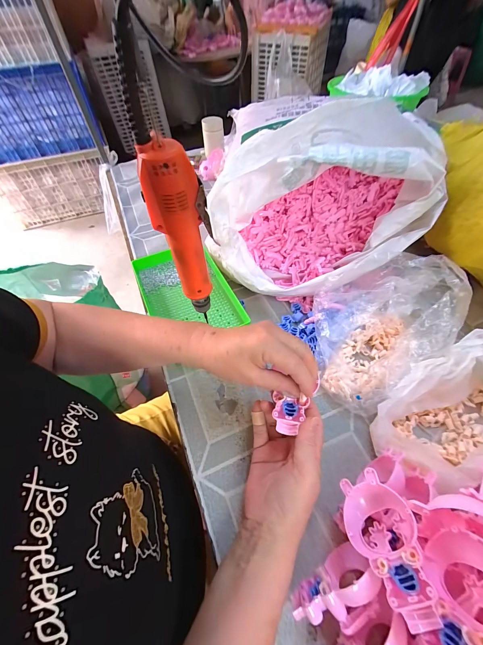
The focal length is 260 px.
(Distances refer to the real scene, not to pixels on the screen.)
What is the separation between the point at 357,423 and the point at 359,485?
0.104m

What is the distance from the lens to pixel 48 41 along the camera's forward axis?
1280 mm

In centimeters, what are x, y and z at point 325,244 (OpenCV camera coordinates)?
(17.3, -16.0, 53.2)

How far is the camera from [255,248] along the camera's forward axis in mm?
507

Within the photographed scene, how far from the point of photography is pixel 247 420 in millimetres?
363

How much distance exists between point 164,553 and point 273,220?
0.550 metres

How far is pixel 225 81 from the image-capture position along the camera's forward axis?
79.41 inches

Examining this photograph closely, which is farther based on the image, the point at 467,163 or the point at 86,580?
the point at 467,163

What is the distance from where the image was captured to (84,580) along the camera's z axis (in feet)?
0.480

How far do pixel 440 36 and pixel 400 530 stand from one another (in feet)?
5.587

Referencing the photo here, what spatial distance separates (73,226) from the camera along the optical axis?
6.639 feet

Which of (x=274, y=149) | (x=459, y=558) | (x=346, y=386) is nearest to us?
(x=459, y=558)

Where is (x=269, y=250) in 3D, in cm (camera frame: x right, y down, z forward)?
(5.5, -14.1, 50.8)

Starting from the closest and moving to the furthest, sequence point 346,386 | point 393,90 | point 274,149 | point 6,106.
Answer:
point 346,386, point 274,149, point 393,90, point 6,106

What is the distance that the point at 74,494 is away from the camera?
164 mm

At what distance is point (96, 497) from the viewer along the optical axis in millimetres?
175

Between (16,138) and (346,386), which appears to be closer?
(346,386)

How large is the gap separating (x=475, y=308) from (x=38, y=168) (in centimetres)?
235.3

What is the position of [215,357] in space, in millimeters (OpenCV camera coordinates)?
(-29, 38, 282)

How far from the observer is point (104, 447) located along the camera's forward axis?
203 mm

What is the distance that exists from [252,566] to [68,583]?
16.3 cm

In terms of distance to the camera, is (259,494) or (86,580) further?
(259,494)

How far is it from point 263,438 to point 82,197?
2316 mm
